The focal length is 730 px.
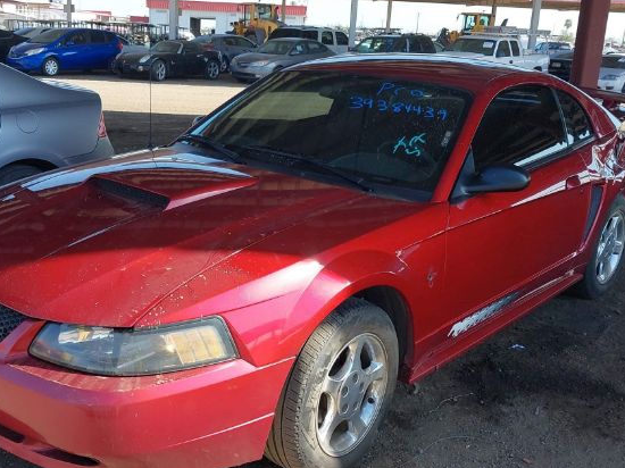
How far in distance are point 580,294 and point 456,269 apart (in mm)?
2034

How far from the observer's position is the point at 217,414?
7.46 ft

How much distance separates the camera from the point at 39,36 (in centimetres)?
2233

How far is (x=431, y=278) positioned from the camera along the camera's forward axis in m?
3.03

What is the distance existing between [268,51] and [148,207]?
19560 millimetres

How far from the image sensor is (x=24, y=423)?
2.23m

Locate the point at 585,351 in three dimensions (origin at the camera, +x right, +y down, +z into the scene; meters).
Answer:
(1.51, 0.65, 4.15)

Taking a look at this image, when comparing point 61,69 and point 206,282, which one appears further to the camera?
point 61,69

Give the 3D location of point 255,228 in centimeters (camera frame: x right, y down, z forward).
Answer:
(-21, -2, 263)

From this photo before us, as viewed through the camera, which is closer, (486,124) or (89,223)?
(89,223)

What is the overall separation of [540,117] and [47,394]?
9.88ft

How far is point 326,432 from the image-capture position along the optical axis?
272 centimetres

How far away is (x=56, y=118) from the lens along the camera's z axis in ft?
15.9

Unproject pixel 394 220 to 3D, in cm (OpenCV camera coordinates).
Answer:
(32, -5, 286)

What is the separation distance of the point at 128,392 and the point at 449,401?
1.86 meters

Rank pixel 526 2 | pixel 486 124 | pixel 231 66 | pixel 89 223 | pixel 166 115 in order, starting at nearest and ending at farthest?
pixel 89 223, pixel 486 124, pixel 166 115, pixel 231 66, pixel 526 2

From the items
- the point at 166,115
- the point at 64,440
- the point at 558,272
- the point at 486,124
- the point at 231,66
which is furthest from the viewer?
the point at 231,66

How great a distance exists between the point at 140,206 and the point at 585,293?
3155mm

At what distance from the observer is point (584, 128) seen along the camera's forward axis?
444cm

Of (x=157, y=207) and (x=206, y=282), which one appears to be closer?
(x=206, y=282)

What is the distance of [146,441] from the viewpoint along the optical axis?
2167 mm

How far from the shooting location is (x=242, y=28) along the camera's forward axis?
126ft

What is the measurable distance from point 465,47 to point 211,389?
66.3 ft
